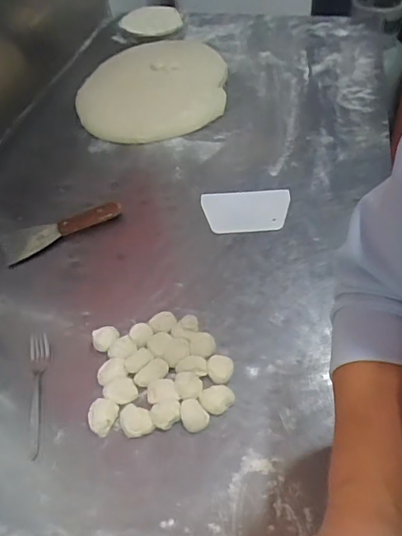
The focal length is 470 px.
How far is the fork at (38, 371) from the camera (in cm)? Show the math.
Endpoints: (36, 334), (36, 458)
True span ≈ 15.1 cm
Span in pixels = 458 - 334 = 124 px
Depth = focal length × true span / span in pixels = 470 × 15.1 / 124 = 57.2 cm
